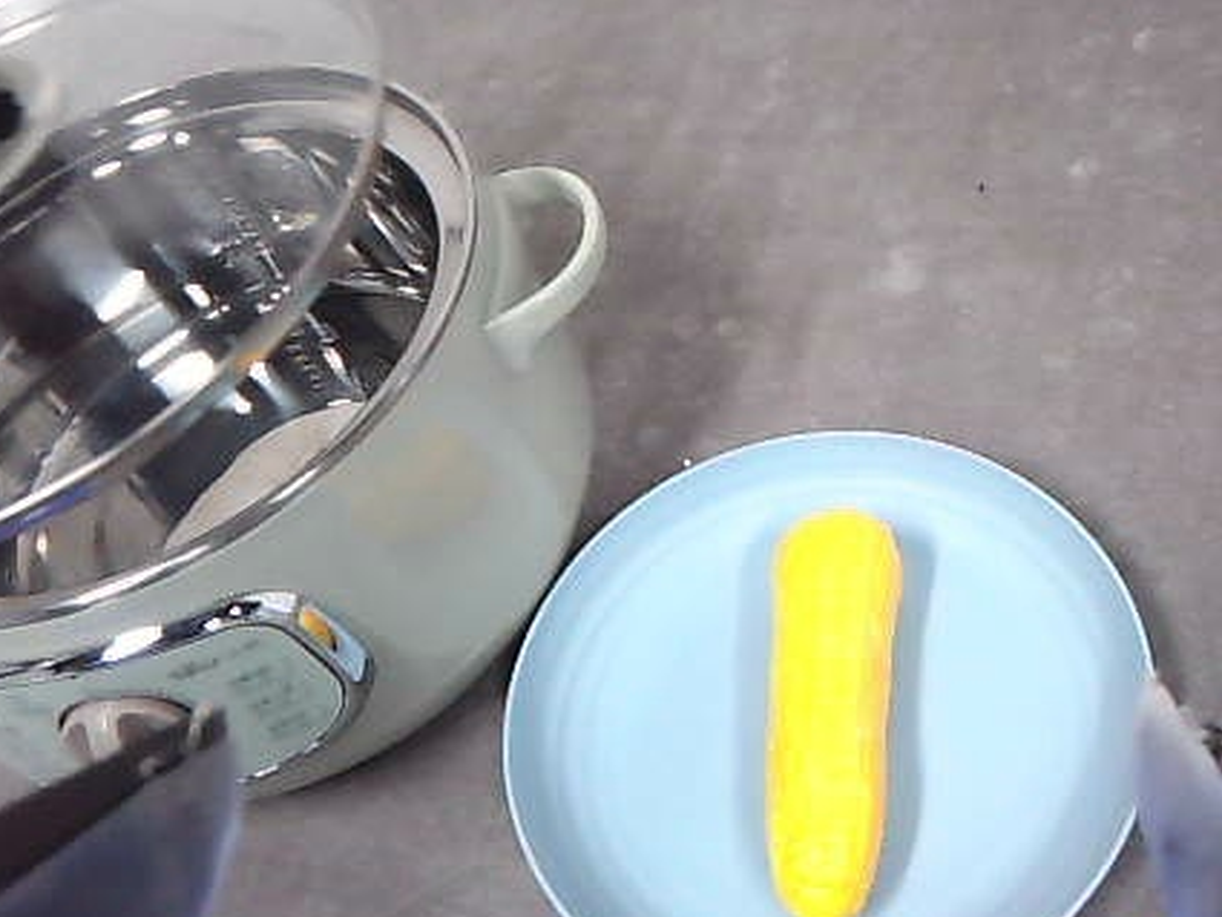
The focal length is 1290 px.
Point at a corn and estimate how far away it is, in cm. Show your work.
Pixel: (838, 714)
Endpoints: (770, 719), (891, 723)
Size in the image = sqrt((891 - 770)**2 + (723 - 719)**2) = 121 px
Real size ~ 3.6 cm
Distance from the camera = focal length * real size / size in the image = 1290 * 3.6 / 121 = 38.4 cm
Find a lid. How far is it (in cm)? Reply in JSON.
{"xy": [73, 240], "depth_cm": 47.9}
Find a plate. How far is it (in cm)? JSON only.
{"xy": [990, 789], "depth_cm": 38.7}
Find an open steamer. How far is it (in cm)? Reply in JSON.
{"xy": [447, 501], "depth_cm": 39.1}
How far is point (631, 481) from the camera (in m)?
0.501
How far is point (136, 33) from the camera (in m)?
0.448
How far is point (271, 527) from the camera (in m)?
0.349
